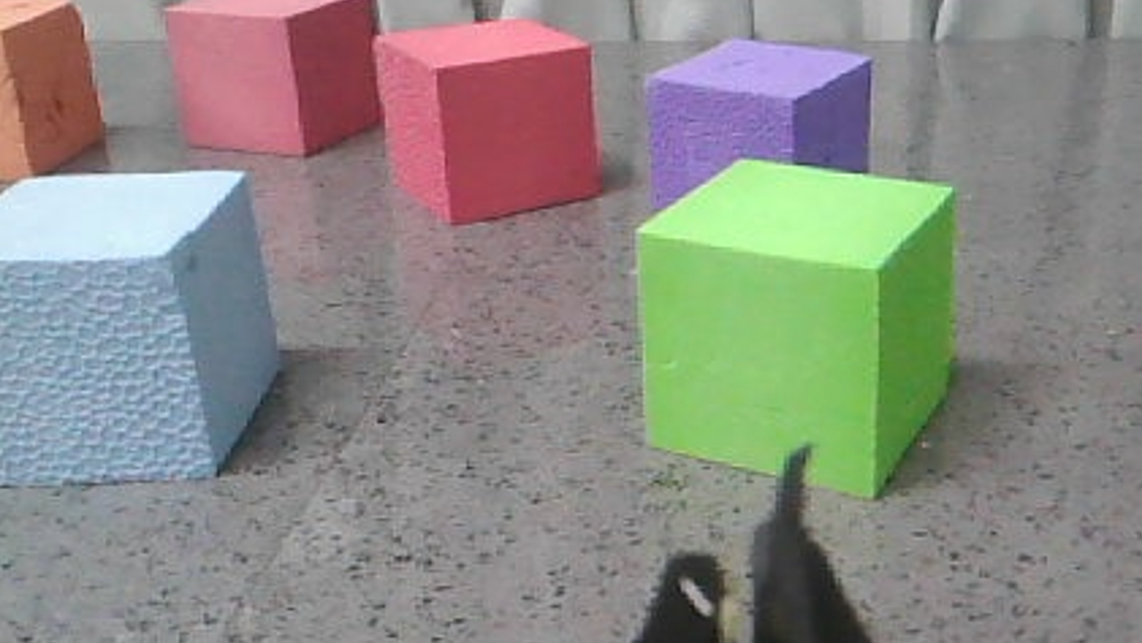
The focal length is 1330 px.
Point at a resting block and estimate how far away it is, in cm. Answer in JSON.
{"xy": [96, 305], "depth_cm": 31.3}
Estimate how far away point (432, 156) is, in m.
0.487
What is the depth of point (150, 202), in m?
0.342
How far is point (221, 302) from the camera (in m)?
0.340
